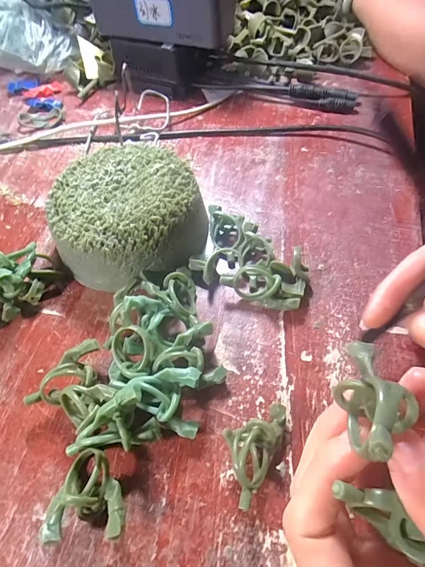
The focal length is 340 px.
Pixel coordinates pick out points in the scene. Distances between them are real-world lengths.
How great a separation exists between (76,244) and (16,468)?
0.416 ft

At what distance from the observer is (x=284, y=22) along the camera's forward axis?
1.307 feet

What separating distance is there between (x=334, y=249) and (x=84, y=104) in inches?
12.09

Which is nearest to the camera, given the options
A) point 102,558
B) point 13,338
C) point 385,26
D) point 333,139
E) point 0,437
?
point 102,558

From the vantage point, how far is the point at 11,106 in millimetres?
374

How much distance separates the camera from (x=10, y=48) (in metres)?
0.365

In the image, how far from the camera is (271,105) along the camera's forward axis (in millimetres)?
350

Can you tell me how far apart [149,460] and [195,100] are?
1.126ft

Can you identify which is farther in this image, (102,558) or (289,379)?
(289,379)

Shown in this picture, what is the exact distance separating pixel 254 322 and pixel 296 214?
0.327 feet

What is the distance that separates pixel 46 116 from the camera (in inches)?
14.00

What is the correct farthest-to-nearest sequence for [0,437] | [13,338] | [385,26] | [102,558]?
[385,26] → [13,338] → [0,437] → [102,558]

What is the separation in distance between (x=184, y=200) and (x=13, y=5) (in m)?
0.342

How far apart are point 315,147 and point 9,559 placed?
1.145 ft

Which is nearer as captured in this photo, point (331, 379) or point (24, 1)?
point (331, 379)

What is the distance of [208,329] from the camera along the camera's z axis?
19.8 cm

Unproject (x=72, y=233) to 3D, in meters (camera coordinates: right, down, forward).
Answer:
(-0.087, -0.031, 0.213)

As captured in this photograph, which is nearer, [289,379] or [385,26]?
[289,379]

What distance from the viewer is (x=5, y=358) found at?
21.5 cm

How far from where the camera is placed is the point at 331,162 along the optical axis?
29.9cm

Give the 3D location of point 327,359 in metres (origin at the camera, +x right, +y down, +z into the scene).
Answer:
(0.068, 0.045, 0.203)

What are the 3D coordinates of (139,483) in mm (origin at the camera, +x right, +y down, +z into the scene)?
(-37, 101, 173)

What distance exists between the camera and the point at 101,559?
15.7 centimetres
